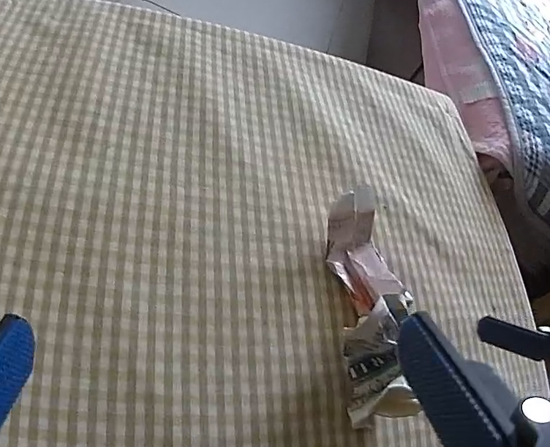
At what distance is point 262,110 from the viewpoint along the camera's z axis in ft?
1.243

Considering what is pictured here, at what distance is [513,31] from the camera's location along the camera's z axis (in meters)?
0.789

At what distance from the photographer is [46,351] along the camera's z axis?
0.694ft

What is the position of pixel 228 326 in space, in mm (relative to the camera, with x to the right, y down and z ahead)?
(-27, 63, 268)

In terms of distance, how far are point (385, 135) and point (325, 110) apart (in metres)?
0.071

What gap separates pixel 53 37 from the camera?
319mm

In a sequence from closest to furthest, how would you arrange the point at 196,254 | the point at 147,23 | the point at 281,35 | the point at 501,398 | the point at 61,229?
the point at 501,398
the point at 61,229
the point at 196,254
the point at 147,23
the point at 281,35

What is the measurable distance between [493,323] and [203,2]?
1239 millimetres

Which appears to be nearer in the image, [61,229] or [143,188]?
[61,229]

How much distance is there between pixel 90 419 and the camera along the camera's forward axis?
20.5 cm

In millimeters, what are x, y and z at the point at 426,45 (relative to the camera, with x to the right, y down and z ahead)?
(306, -339, 800)

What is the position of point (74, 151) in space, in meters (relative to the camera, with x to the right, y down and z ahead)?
(-0.134, -0.048, 0.279)

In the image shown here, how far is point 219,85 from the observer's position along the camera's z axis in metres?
0.369

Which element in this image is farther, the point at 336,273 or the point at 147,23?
the point at 147,23

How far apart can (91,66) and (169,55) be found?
0.239 ft

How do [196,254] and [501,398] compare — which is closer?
[501,398]

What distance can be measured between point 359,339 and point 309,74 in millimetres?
275

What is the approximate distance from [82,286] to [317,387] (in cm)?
15.7

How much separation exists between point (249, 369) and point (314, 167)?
0.589 feet

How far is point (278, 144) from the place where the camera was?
366 mm

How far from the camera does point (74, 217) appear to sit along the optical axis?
0.841 ft

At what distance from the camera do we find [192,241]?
0.286m

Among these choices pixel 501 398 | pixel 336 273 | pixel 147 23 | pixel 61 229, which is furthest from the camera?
pixel 147 23
